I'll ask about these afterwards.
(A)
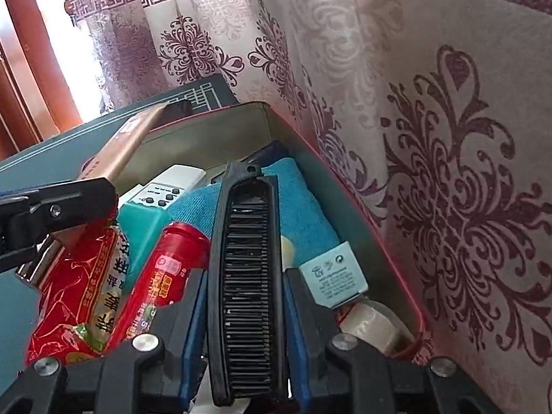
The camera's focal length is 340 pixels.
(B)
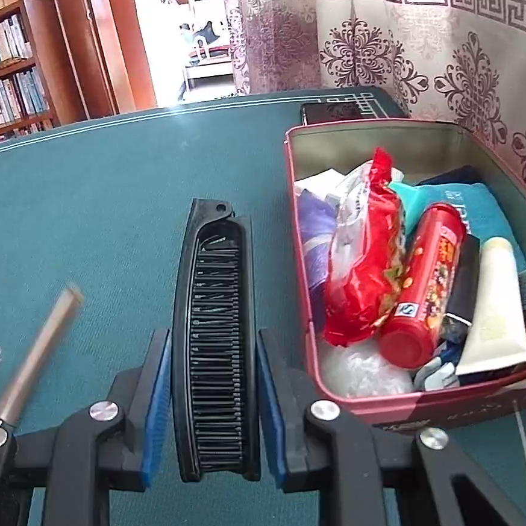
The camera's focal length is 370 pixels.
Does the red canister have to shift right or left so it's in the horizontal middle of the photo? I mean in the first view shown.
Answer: right
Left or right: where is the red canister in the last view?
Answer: right
